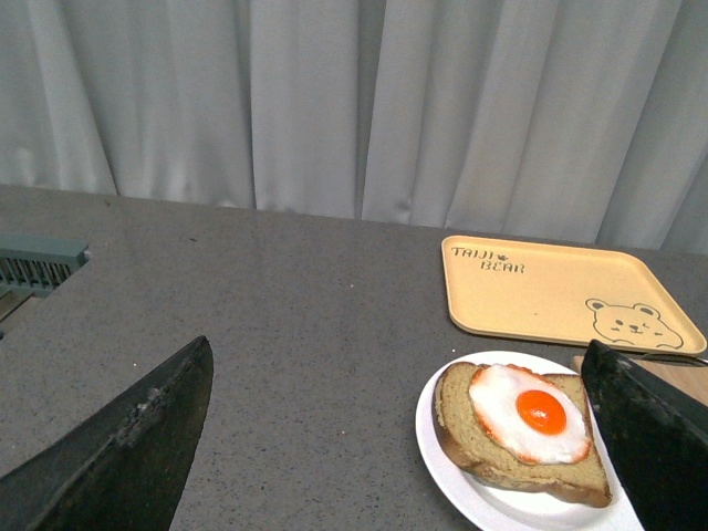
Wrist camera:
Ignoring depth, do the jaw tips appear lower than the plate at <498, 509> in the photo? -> No.
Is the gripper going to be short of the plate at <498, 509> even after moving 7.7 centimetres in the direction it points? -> Yes.
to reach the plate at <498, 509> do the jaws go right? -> Yes.
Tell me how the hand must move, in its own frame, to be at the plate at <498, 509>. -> Right: 10.0 centimetres / down: 25.5 centimetres / forward: 11.8 centimetres.
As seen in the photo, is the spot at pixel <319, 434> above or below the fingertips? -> Below.
